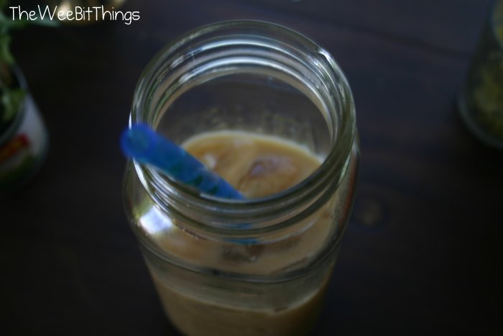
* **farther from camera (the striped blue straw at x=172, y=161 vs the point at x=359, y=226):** the point at x=359, y=226
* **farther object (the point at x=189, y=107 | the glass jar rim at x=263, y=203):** the point at x=189, y=107
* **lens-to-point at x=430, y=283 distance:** 436 mm
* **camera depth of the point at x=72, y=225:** 449 mm
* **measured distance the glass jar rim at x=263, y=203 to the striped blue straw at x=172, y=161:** 32 mm
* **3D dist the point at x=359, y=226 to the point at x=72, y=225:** 132 mm
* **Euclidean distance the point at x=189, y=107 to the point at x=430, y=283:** 135 mm
